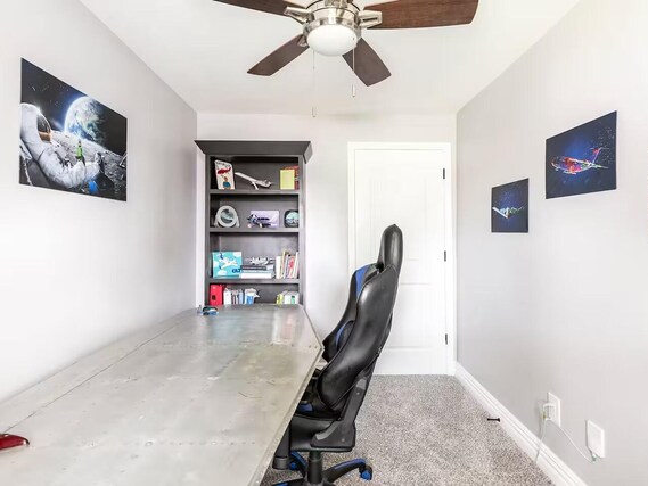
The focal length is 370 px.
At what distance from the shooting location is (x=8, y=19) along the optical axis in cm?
133

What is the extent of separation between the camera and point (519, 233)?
2.18 meters

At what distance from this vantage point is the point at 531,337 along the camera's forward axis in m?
2.07

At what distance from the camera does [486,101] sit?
266cm

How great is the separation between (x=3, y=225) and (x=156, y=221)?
1.17 metres

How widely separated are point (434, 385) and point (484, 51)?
2451 millimetres

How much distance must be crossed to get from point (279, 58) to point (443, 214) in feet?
6.95

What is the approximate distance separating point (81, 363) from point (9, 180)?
0.73 m

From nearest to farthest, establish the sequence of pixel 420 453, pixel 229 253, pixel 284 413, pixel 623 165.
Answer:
pixel 284 413
pixel 623 165
pixel 420 453
pixel 229 253

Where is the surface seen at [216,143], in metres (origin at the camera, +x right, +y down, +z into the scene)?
(-0.84, -0.78, 2.92)

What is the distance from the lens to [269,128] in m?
3.30

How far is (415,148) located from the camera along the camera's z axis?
330cm

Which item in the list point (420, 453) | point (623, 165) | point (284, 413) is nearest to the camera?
point (284, 413)

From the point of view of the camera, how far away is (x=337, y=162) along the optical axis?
3.30 meters

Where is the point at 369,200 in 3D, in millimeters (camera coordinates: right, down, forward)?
(406, -374, 3294)

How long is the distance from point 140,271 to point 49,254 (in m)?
0.75

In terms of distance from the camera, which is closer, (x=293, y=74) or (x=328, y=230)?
(x=293, y=74)

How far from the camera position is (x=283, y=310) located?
2.53m

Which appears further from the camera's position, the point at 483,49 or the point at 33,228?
the point at 483,49

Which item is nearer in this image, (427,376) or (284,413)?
(284,413)

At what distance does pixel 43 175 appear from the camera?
1.49 meters

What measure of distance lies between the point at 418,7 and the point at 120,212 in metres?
1.75

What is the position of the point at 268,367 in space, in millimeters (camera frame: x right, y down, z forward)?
(-203, 454, 1365)
